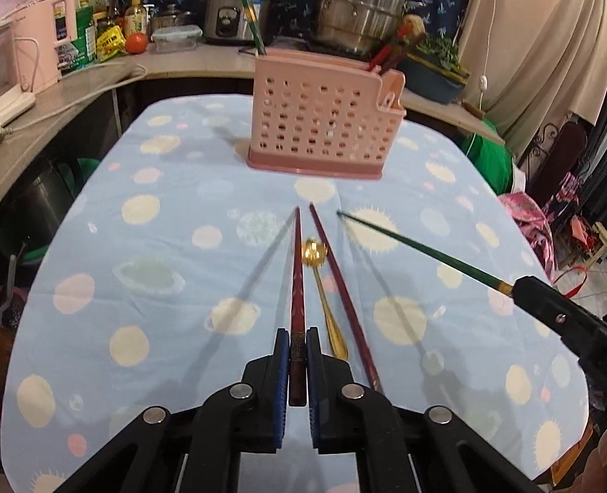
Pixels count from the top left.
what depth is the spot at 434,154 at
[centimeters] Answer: 49.2 centimeters
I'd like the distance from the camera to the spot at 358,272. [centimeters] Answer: 26.6 centimeters
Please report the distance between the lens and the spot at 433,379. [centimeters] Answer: 20.4 centimeters
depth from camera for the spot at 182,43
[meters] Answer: 0.599 meters
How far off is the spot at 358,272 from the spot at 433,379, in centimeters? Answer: 12.3 centimeters
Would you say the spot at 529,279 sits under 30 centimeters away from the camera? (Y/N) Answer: Y
